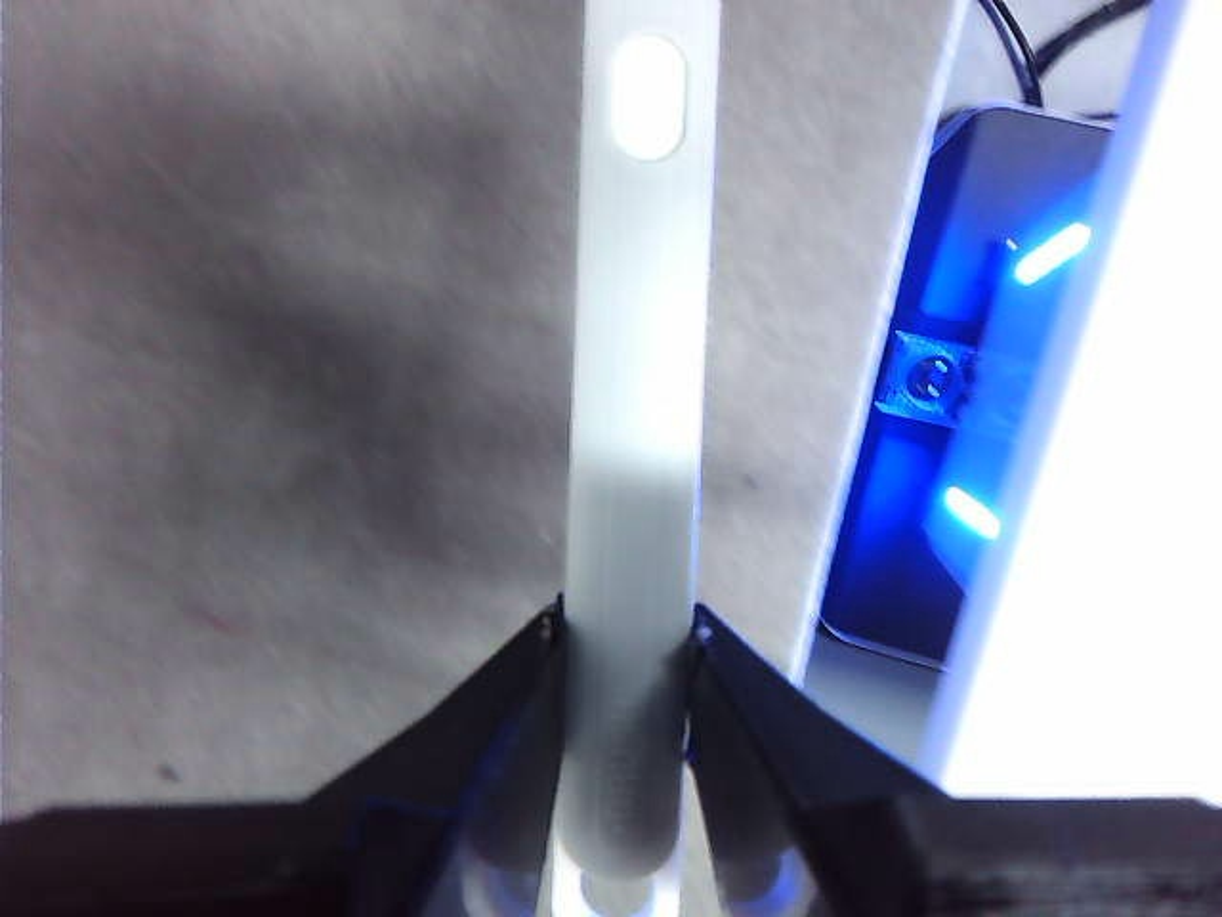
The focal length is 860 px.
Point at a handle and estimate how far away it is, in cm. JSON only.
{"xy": [648, 344], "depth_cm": 11.4}
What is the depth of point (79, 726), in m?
0.233
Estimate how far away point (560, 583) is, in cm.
21.9
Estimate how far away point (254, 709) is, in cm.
22.8
